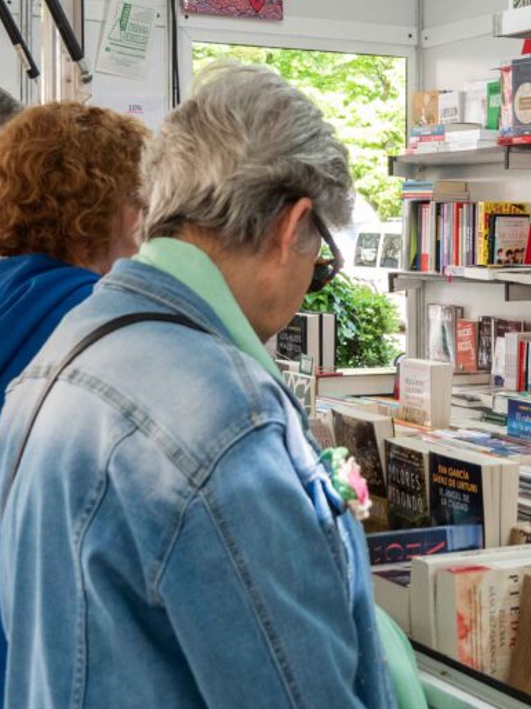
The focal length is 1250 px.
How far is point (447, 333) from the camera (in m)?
6.56
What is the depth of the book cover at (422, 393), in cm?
270.1
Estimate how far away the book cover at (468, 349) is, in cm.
631.6
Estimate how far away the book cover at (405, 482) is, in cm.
195.2
